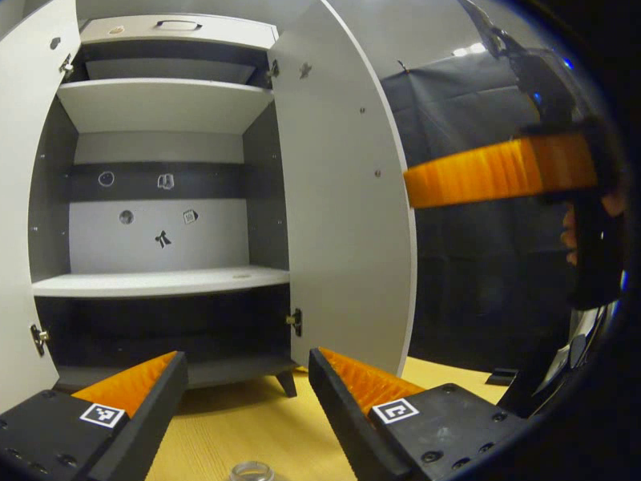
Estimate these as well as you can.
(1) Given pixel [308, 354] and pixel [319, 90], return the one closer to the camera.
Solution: pixel [319, 90]
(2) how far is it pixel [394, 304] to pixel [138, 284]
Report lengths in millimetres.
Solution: 382
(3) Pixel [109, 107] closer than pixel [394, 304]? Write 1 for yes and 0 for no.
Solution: 0
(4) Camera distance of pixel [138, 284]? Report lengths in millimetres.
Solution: 330
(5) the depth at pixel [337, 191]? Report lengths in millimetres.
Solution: 359
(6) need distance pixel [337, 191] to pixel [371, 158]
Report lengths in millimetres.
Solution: 79
